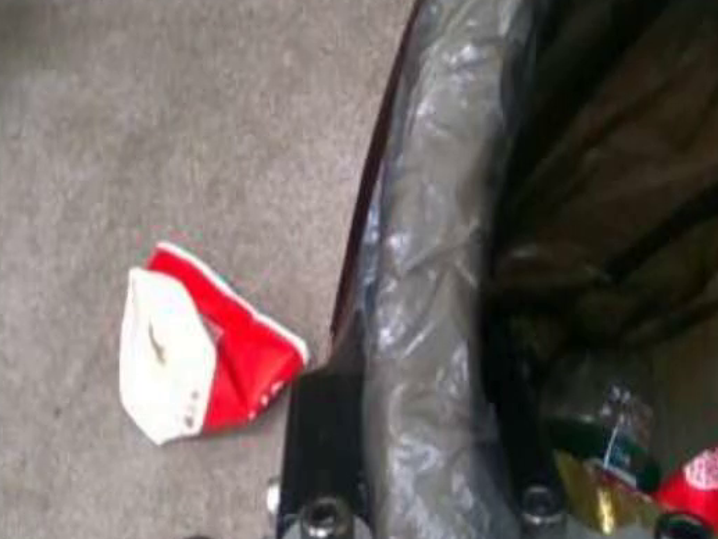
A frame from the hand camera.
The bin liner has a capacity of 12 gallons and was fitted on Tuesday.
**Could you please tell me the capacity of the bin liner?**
The bin liner has a capacity of 12 gallons.

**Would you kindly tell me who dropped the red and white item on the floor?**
I'm sorry, but the photo can't tell me who dropped it.

**Estimate the distance from the camera to point (203, 257).**
It's about 57.9 cm away.

**What's the camera depth reading for the crushed red-and-white paper cup at (204, 345)?**
Depth: 49.3 cm.

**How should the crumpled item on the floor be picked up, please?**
Pinch it gently by an edge.

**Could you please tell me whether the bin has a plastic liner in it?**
Yes, the bin is lined with a plastic bag.

